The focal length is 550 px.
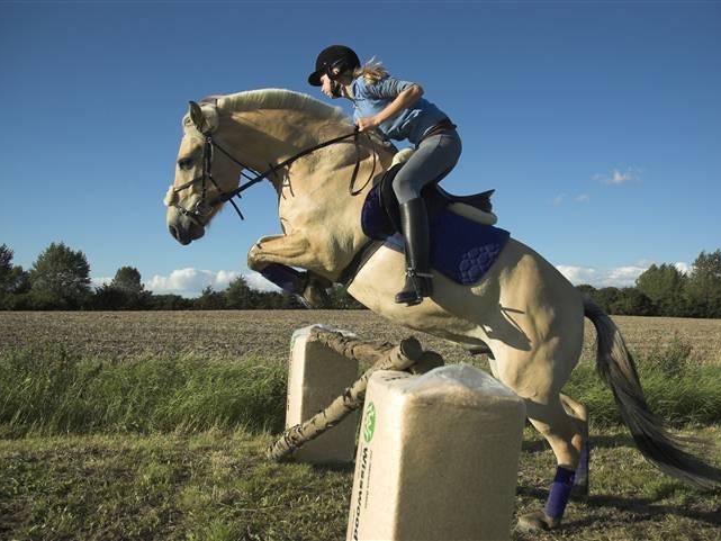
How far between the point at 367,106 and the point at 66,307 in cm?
4139

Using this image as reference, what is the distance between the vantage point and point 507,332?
3.23 meters

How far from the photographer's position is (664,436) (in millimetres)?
3761

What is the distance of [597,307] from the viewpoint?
382 centimetres

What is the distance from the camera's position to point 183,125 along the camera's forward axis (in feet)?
12.1

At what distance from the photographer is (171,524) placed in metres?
3.17

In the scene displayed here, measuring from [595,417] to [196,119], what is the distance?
5.65m

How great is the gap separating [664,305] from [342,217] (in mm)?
57965

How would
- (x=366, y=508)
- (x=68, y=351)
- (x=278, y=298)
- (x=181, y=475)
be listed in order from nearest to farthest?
1. (x=366, y=508)
2. (x=181, y=475)
3. (x=68, y=351)
4. (x=278, y=298)

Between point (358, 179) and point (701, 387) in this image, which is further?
point (701, 387)

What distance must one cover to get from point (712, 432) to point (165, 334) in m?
17.6

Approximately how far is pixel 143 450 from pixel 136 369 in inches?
76.6

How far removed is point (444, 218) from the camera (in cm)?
331

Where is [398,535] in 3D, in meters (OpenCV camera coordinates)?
(0.13, 0.90, 1.88)

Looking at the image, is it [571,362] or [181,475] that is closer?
[571,362]

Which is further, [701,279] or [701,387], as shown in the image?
[701,279]

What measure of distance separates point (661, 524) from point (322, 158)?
327cm

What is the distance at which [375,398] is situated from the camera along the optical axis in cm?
211

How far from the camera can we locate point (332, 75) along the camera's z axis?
3.50 m

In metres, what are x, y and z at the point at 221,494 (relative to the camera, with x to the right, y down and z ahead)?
(-0.88, 1.42, 3.51)

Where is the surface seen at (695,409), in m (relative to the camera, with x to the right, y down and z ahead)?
(4.30, 1.79, 7.02)

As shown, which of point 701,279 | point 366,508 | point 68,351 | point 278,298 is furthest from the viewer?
point 701,279

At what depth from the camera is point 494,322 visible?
10.7 ft
